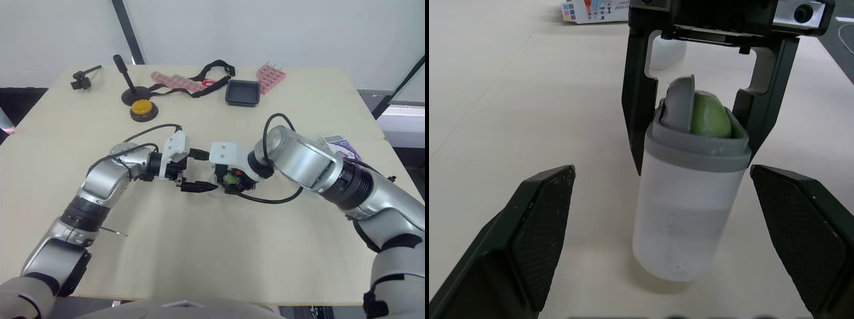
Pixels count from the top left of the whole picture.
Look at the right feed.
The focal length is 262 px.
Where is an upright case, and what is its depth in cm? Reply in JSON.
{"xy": [689, 200], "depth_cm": 10.2}
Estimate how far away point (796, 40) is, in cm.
10.6
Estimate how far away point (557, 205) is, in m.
0.081
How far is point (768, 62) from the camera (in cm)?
11.3
